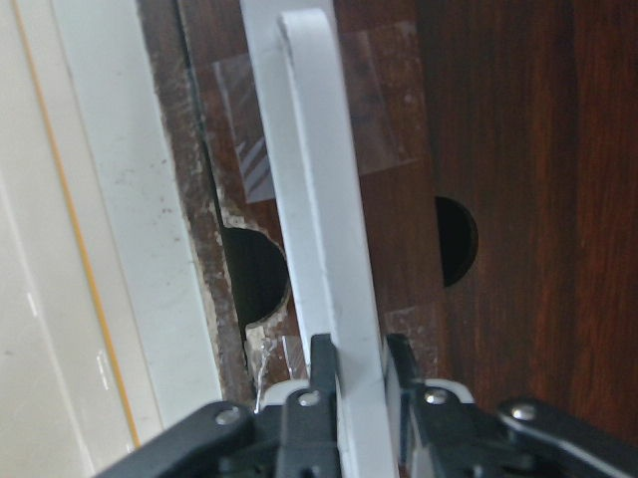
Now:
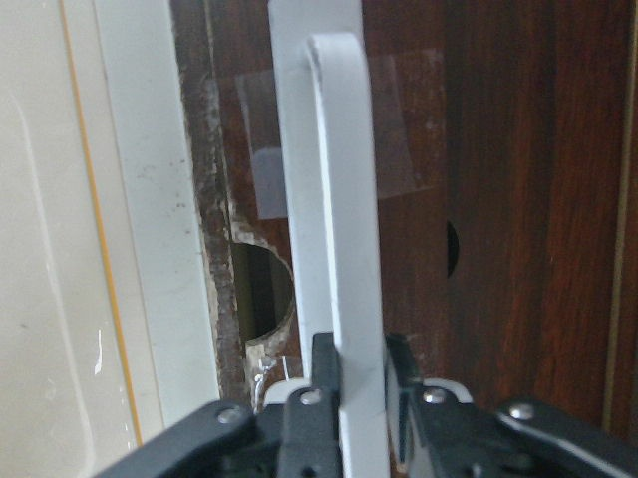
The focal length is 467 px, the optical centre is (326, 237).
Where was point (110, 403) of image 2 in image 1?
[108, 430]
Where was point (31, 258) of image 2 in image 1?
[9, 280]
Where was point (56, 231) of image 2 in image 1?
[33, 249]
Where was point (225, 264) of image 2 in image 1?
[220, 272]
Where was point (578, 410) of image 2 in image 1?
[621, 405]
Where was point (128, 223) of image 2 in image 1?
[110, 234]
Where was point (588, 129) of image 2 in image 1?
[616, 92]
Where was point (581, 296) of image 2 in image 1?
[618, 279]
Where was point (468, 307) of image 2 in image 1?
[492, 300]
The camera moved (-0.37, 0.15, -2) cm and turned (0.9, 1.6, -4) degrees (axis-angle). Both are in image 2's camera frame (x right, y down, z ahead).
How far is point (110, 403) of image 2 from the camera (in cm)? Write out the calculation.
Match in image 1: (108, 430)
Lens distortion: small
With the camera's turn undone = (108, 430) rotated by (-0.9, -1.6, 4) degrees = (77, 425)
Disparity in x = 77 - 110 = -33 px
Pixels from centre = 77 - 326 = -249 px
Depth = (focal length * move right - pixels from centre * move ahead) / disparity = (467 * (-0.37) - (-249) * (-2)) / (-33) = (-172.79 - 498) / (-33) = -670.79 / (-33) = 20.3 cm
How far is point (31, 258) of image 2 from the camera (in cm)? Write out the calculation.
Match in image 1: (9, 280)
Lens distortion: small
With the camera's turn undone = (9, 280) rotated by (-0.9, -1.6, 4) degrees = (-13, 265)
Disparity in x = -13 - 31 = -44 px
Pixels from centre = -13 - 326 = -339 px
Depth = (focal length * move right - pixels from centre * move ahead) / disparity = (467 * (-0.37) - (-339) * (-2)) / (-44) = (-172.79 - 678) / (-44) = -850.79 / (-44) = 19.3 cm
